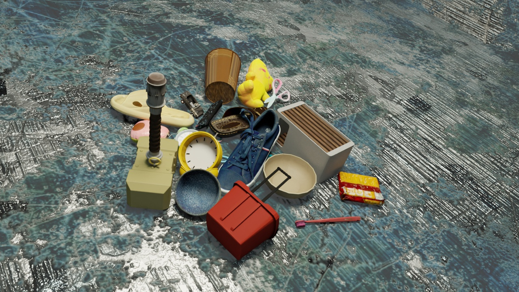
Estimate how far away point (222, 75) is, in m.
1.229
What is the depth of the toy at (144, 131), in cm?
106.4
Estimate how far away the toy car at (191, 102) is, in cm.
119.5
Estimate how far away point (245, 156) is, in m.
0.968
